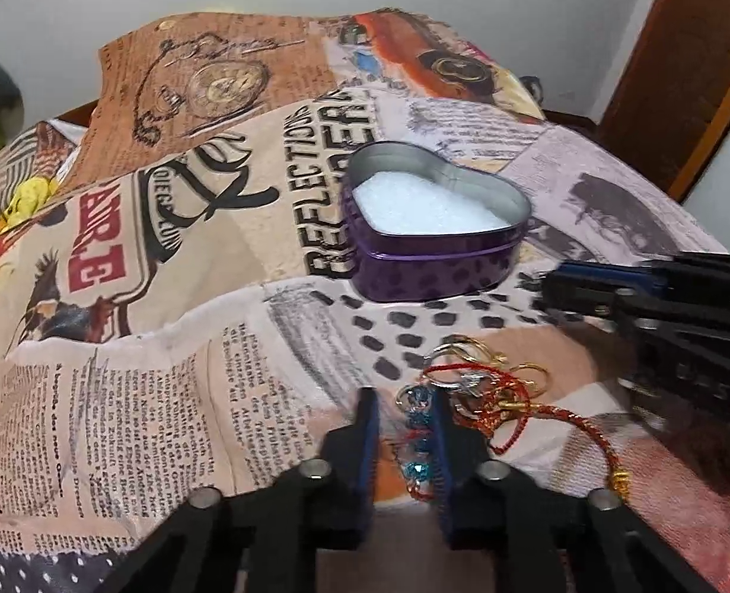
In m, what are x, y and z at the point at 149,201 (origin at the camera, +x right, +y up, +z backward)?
(-0.148, 0.064, -0.211)

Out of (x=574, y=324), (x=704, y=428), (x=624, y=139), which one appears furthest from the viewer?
(x=624, y=139)

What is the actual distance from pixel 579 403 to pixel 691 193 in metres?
1.273

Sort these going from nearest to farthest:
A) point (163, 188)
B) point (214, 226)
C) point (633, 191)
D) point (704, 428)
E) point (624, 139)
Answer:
point (704, 428)
point (214, 226)
point (163, 188)
point (633, 191)
point (624, 139)

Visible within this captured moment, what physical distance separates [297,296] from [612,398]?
5.32 inches

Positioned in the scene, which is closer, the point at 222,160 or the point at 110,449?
the point at 110,449

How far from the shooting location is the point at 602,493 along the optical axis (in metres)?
0.060

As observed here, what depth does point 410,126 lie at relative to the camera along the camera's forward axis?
0.278 m

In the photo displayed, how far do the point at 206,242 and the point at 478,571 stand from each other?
0.188m

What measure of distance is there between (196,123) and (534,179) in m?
0.427

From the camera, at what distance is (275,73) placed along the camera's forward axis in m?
0.448

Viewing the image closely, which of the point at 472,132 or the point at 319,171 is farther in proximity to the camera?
the point at 472,132

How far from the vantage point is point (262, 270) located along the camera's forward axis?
16.0cm

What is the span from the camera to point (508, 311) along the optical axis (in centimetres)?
15.8

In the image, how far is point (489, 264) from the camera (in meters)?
0.161

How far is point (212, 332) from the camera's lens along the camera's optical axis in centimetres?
14.4

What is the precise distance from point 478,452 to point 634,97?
224.6 cm

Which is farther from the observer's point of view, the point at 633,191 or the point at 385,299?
the point at 633,191

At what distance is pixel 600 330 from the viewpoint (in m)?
0.150

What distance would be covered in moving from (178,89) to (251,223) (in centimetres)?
41.6

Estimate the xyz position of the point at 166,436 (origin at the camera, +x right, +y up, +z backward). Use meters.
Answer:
(-0.080, -0.054, -0.122)

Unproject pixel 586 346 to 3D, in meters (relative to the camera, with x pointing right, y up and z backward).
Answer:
(0.099, -0.022, -0.142)

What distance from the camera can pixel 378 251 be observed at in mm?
142
